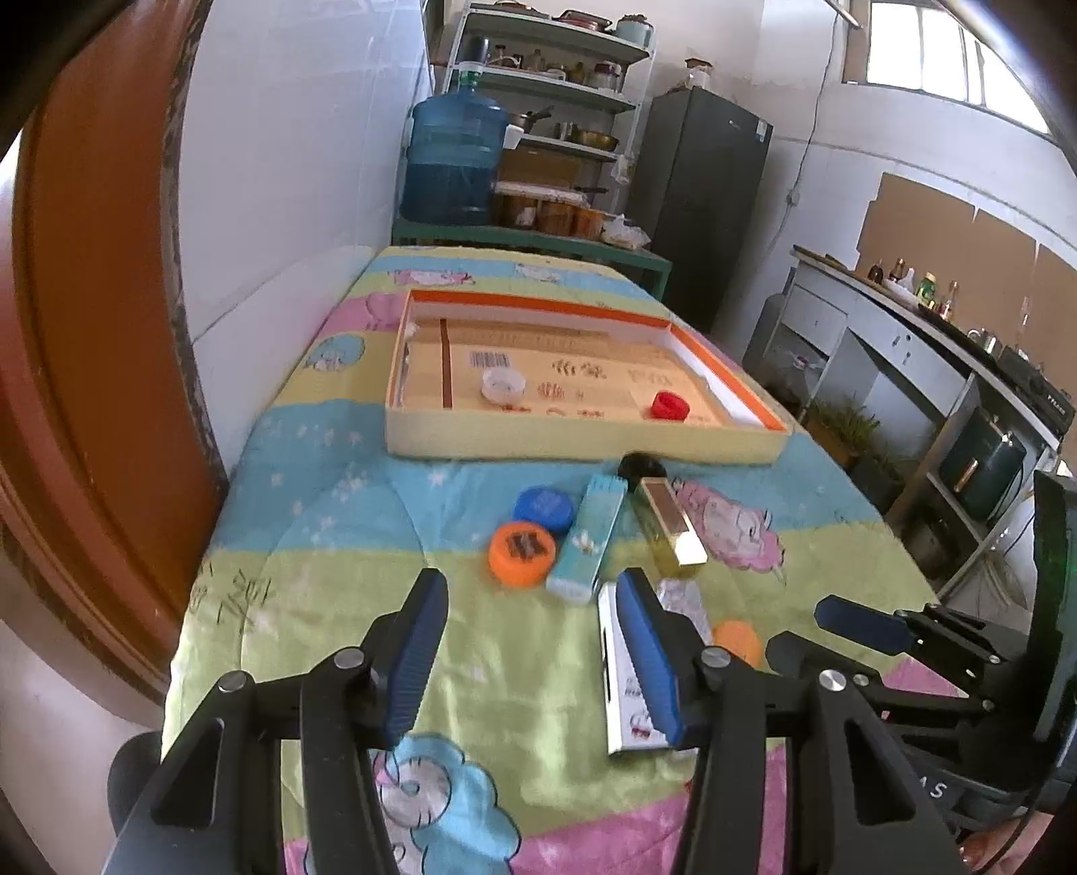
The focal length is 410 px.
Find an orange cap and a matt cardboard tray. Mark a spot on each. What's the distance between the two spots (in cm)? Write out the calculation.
Orange cap: pixel (522, 548), depth: about 18.3 cm
Matt cardboard tray: pixel (596, 365), depth: about 35.5 cm
Gap in the image plane: about 14.1 cm
Depth gap = 35.5 - 18.3 = 17.2 cm
Distance = sqrt(gap in the image plane^2 + depth gap^2) = sqrt(14.1^2 + 17.2^2) = 22.2 cm
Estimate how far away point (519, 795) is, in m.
0.110
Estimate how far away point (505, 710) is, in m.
0.135
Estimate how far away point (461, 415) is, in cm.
21.6
